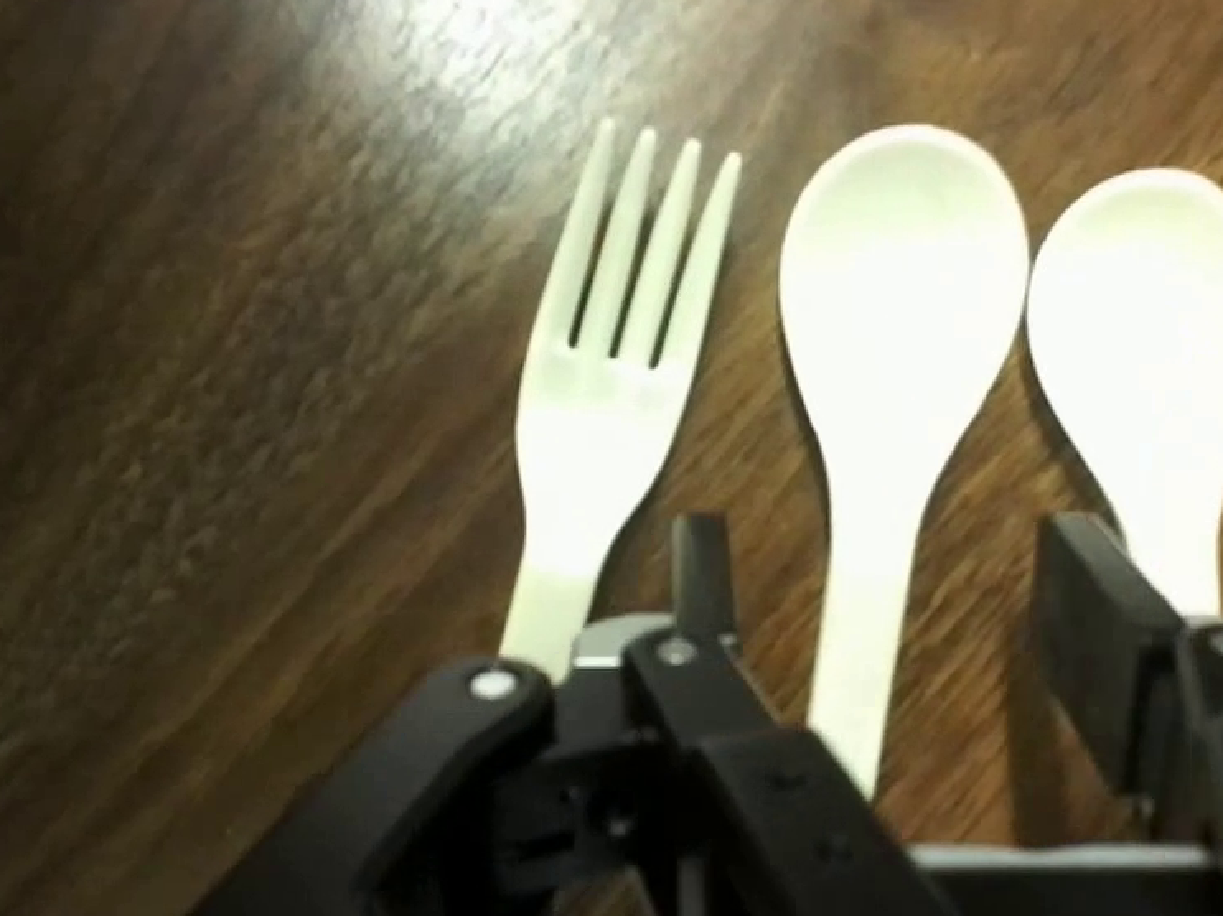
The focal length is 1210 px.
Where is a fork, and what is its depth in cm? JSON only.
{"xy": [600, 432], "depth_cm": 18.1}
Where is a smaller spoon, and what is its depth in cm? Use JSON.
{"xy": [1149, 317], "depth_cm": 18.9}
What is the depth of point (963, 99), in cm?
19.2
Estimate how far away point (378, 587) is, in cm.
18.0
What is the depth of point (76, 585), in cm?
17.5
